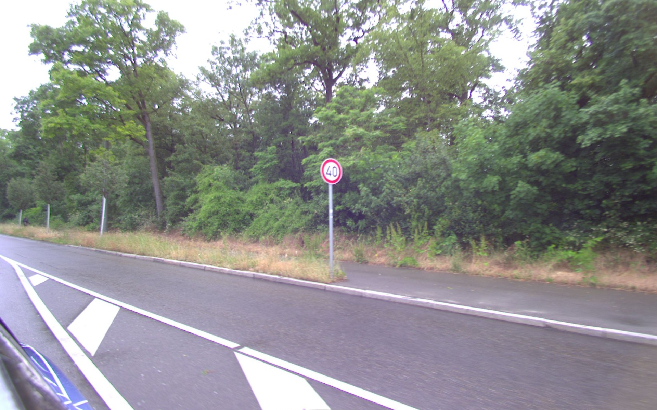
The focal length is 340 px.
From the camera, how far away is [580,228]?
9934 millimetres

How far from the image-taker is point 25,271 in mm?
9139

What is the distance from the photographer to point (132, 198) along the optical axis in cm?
2897

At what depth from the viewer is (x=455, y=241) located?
11.1m

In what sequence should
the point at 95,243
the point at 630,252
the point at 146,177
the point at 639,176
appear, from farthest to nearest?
1. the point at 146,177
2. the point at 95,243
3. the point at 630,252
4. the point at 639,176

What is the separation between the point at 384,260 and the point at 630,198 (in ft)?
22.7

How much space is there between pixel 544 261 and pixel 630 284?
245 cm

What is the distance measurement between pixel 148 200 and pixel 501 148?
28959 mm

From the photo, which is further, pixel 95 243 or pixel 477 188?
pixel 95 243

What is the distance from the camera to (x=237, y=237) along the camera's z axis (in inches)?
757

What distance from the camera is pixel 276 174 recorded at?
26729mm

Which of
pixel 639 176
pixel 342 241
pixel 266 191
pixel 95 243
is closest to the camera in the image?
pixel 639 176

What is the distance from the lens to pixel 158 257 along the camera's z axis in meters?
12.1

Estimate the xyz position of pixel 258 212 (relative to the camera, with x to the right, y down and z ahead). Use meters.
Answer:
(-3.64, 0.44, 19.19)

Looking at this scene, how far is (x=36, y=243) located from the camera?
1979 centimetres

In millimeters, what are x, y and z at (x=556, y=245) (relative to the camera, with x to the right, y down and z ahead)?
(7242, 1252, 10623)

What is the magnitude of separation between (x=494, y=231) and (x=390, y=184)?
390cm

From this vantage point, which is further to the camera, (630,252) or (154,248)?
(154,248)

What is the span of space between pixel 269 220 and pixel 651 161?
1448 cm

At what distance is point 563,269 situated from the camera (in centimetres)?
918

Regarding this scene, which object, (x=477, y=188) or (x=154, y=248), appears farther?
(x=154, y=248)

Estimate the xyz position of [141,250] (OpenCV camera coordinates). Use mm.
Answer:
(-6882, 1714, 12893)

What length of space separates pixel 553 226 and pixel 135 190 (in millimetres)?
29609
